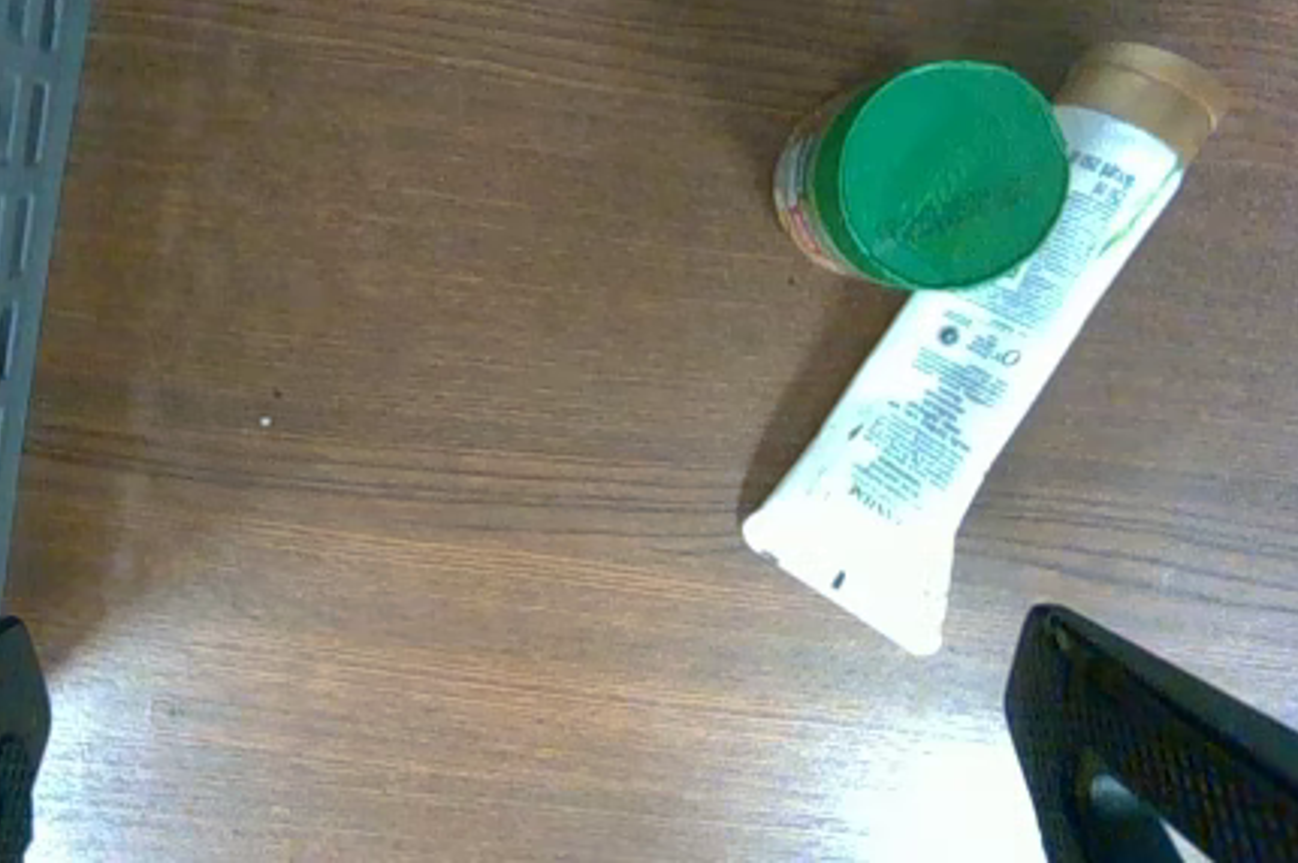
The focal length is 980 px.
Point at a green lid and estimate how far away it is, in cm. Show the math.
Pixel: (943, 155)
Opposite edges: (823, 216), (1060, 137)
Span in pixels = √((1060 − 823)² + (216 − 137)²) = 250 px
True span ≈ 6.9 cm
Distance = focal length × true span / span in pixels = 980 × 6.9 / 250 = 27.0 cm
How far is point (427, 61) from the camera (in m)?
0.36
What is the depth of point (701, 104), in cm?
35.8
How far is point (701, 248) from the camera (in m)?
0.36
